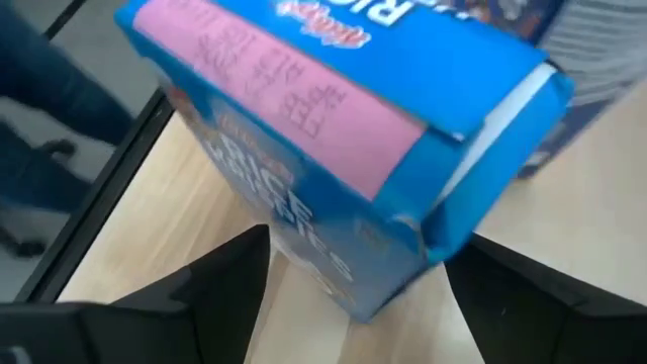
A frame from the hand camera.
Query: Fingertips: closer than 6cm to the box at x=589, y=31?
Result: no
